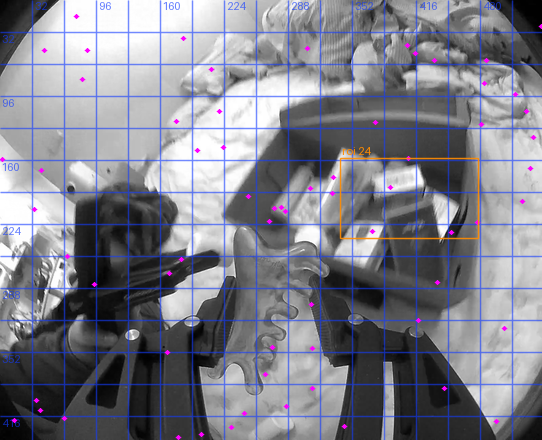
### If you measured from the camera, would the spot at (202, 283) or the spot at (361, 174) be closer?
The spot at (361, 174)

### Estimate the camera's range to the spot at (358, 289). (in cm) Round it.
20 cm

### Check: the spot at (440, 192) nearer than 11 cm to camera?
No

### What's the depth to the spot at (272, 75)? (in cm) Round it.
82 cm

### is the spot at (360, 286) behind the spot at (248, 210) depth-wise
No

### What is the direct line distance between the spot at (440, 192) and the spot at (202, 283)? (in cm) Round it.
39 cm

